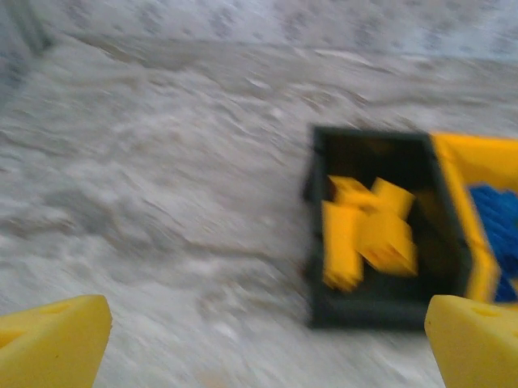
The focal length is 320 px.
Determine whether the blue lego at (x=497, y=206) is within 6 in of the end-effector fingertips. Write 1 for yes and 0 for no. 0
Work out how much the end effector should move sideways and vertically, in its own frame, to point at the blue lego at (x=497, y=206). 8.9 in right, then 2.8 in down
